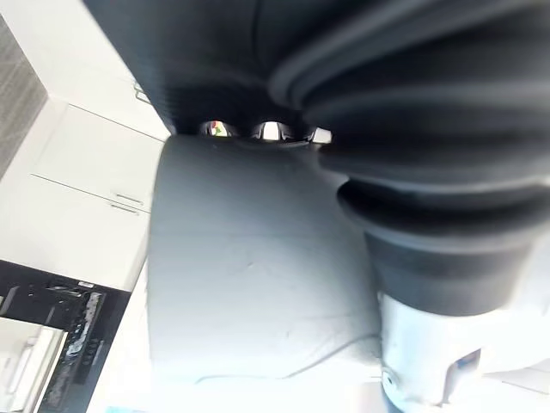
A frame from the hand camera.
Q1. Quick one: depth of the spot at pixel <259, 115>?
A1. Depth: 0.083 m.

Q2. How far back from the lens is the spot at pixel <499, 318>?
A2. 0.069 m, roughly.

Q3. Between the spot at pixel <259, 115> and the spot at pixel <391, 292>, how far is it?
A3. Roughly 0.064 m.

